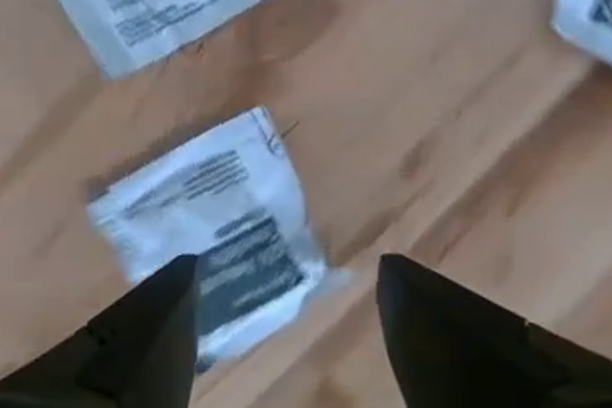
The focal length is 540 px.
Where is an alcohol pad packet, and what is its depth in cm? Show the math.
Pixel: (210, 204)
Edges: (171, 151), (272, 333)
Apparent size = √((272 − 171)² + (333 − 151)²) = 208 px
Physical size ≈ 5.9 cm
Depth = focal length × physical size ÷ apparent size = 540 × 5.9 ÷ 208 = 15.3 cm
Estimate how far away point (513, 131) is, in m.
0.152
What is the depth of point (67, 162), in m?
0.152
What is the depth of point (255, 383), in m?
0.159
